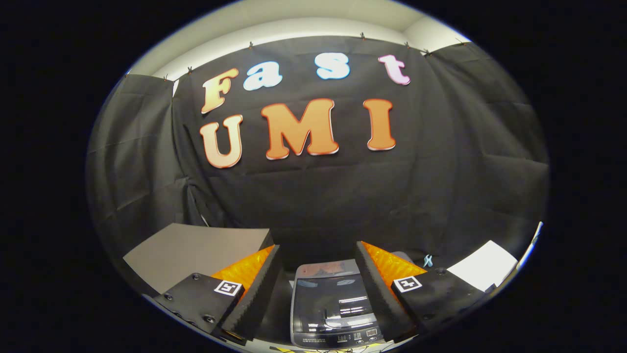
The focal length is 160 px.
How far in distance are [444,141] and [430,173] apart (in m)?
0.267

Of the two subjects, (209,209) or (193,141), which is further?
(209,209)

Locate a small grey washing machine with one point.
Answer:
[333, 309]

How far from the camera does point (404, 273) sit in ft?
0.260

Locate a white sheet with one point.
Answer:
[482,269]

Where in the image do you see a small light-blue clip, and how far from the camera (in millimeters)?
[427,261], 881 millimeters

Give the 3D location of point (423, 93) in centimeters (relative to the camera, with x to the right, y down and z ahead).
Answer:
(68.6, -66.2, 69.6)

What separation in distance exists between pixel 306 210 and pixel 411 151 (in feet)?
2.325

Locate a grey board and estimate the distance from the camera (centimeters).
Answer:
(196, 252), 25.4 centimeters

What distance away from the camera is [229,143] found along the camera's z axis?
0.807 meters

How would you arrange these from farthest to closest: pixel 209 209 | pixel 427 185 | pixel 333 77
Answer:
pixel 209 209 > pixel 427 185 > pixel 333 77

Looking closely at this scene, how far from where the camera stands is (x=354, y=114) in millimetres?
748

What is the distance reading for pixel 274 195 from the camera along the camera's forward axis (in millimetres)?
867

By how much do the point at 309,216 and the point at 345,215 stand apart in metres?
0.203

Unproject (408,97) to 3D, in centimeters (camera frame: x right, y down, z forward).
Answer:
(54.4, -58.9, 71.2)

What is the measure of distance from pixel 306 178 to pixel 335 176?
0.147m

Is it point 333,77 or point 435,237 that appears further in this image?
point 435,237

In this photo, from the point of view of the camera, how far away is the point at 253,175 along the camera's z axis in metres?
0.846

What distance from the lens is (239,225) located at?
1007mm

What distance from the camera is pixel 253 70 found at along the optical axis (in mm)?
708

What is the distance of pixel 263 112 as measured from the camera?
2.485ft
